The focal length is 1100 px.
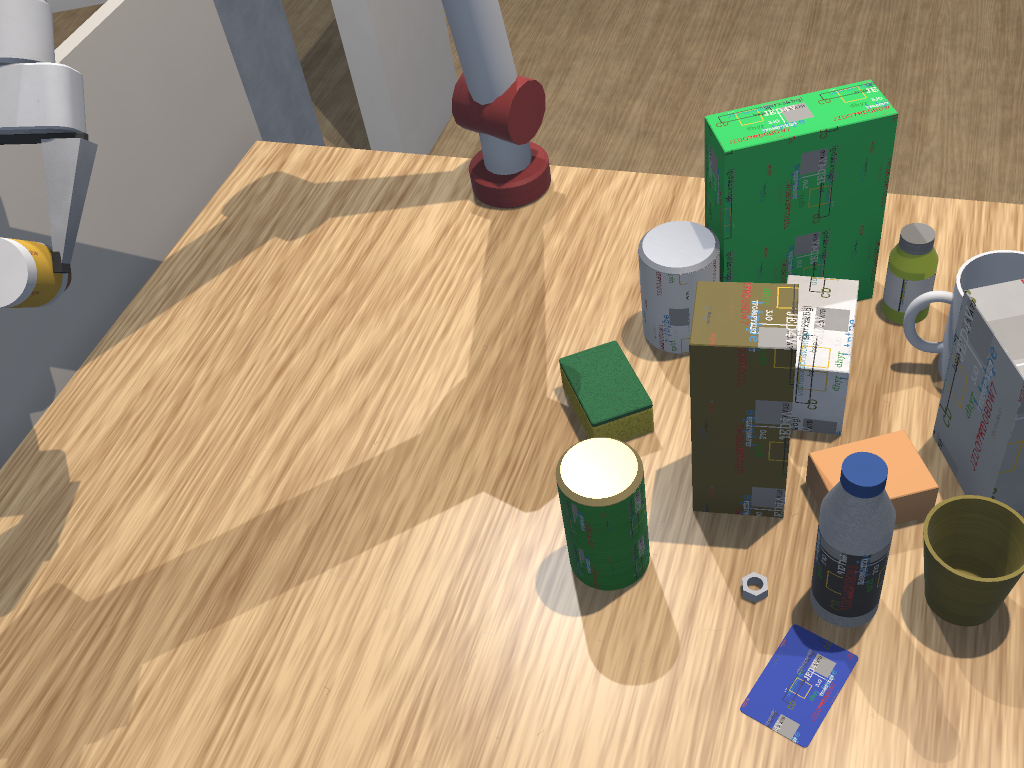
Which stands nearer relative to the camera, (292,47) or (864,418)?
(864,418)

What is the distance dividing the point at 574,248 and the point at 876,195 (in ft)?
1.084

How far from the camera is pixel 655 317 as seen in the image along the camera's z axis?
1.033 metres

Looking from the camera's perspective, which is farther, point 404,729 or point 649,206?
point 649,206

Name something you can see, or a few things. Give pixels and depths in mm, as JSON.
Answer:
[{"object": "bottle", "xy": [29, 275], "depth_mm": 747}, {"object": "card", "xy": [799, 685], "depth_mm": 812}]

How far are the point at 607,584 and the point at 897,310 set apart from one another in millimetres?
402

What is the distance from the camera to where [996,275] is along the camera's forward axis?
0.966 m

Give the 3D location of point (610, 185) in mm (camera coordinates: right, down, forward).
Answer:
(113, -227, 1255)

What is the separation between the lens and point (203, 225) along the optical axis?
4.288 ft

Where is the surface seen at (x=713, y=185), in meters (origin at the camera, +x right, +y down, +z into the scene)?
(0.180, -0.177, 0.980)

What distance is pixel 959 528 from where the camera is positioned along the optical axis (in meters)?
0.831

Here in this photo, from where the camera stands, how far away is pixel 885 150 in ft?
3.113

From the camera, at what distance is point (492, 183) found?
48.43 inches

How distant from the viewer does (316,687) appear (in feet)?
2.838

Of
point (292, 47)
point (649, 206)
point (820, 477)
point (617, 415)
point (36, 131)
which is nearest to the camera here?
point (36, 131)

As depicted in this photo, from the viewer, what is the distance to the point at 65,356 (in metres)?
1.139

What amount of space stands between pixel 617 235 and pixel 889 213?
0.286 m

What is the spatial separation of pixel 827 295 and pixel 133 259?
2.444 feet
